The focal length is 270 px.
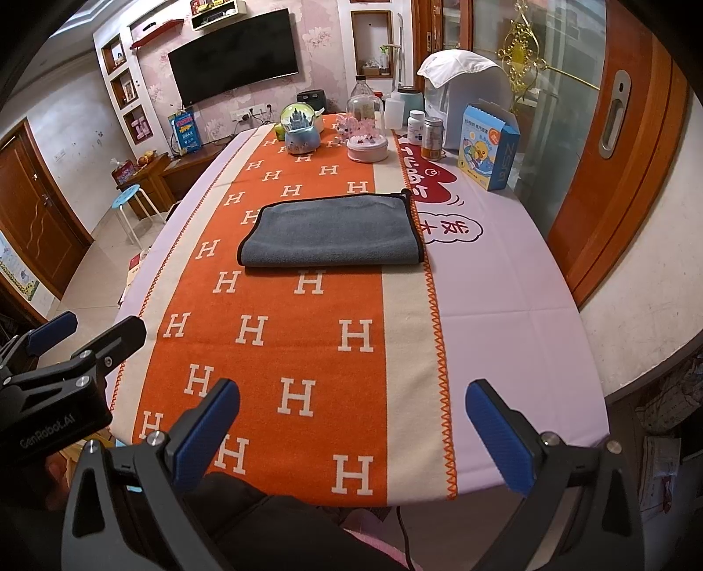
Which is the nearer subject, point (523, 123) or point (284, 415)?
point (284, 415)

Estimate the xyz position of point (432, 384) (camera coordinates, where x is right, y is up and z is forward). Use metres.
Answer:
(0.095, -0.100, 0.302)

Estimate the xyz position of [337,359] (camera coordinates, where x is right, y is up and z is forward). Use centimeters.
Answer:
(-2.0, -7.3, 33.1)

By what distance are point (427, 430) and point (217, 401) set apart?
0.824ft

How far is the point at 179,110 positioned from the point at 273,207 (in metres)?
2.430

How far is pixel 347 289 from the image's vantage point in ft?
1.284

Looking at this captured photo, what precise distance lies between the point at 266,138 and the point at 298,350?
2.746ft

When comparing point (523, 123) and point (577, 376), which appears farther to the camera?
point (523, 123)

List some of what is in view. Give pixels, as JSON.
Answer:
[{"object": "TV", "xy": [232, 57]}]

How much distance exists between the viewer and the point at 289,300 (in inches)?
15.32

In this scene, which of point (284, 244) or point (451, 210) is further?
point (451, 210)

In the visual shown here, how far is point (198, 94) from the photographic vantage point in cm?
153.4

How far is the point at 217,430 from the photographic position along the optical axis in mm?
85

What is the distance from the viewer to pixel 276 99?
1.737 meters

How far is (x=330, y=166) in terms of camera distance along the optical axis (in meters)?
0.614

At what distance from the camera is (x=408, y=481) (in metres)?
0.240

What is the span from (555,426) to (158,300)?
0.672m

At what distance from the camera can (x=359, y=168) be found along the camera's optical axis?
59.6 centimetres
